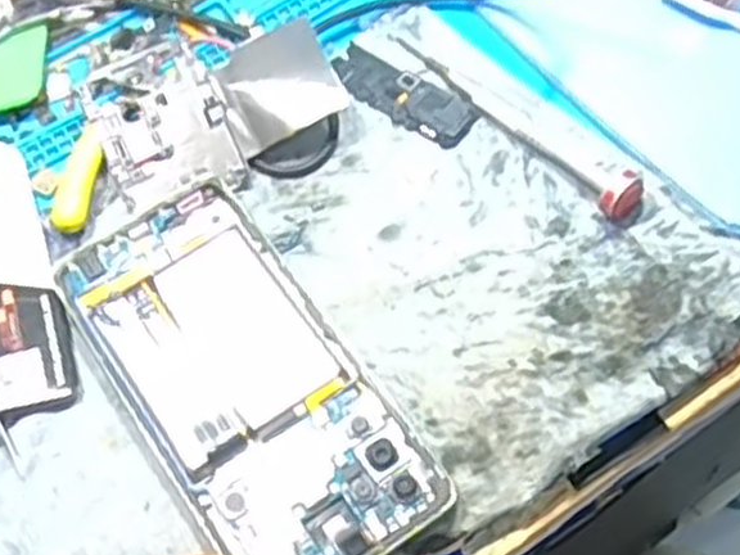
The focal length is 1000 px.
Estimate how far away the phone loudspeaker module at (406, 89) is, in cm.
40.2
